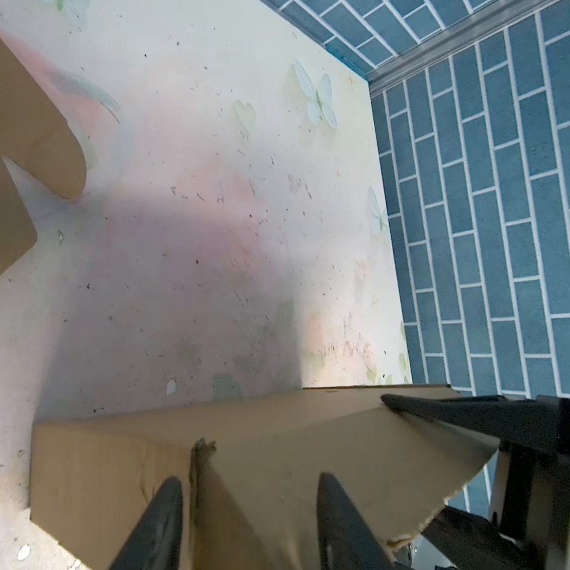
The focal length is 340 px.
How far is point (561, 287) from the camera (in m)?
0.568
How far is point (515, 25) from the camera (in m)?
0.579
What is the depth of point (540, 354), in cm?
59.3
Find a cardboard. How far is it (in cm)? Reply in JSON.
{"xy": [404, 463], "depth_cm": 14.4}
